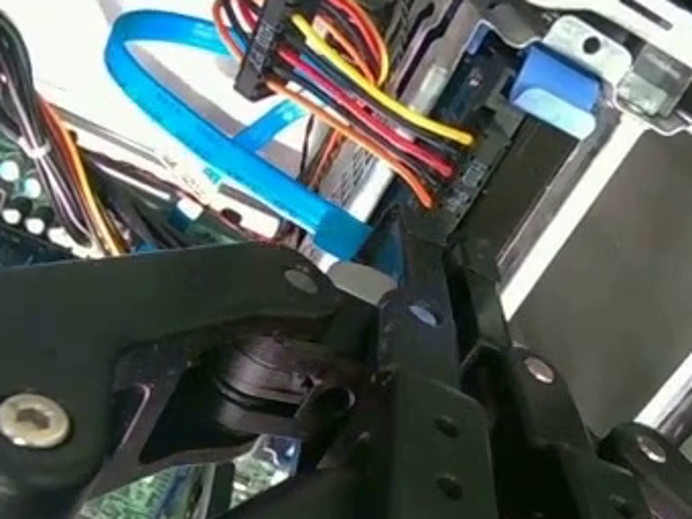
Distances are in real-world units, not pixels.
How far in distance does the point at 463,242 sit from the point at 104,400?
3.65 inches

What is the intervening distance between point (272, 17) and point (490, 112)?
4.7cm

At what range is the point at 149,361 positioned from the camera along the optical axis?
8.8 cm

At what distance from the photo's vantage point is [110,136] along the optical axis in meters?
0.32

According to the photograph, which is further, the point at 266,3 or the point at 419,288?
the point at 266,3

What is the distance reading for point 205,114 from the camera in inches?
12.69

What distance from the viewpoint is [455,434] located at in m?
0.09

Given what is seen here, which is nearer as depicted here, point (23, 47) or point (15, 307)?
point (15, 307)

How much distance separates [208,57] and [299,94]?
0.16m

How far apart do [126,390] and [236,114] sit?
240mm

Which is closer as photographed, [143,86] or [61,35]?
[143,86]

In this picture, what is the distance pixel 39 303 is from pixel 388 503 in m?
0.04

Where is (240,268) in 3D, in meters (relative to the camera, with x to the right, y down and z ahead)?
(-0.014, 0.001, 0.106)

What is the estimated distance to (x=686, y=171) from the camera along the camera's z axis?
0.24 m

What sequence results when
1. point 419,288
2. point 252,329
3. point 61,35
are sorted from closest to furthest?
point 252,329
point 419,288
point 61,35

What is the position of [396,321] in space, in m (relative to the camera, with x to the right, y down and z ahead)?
(0.007, 0.009, 0.112)

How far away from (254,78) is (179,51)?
0.514 ft

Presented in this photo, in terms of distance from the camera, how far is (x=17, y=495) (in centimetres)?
6.4

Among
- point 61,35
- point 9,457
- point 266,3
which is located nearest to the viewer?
point 9,457

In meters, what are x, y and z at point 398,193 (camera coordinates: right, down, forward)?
(0.012, -0.014, 0.178)

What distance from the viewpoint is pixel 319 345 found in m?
0.11

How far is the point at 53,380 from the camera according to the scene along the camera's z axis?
75mm

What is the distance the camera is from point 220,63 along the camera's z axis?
314mm
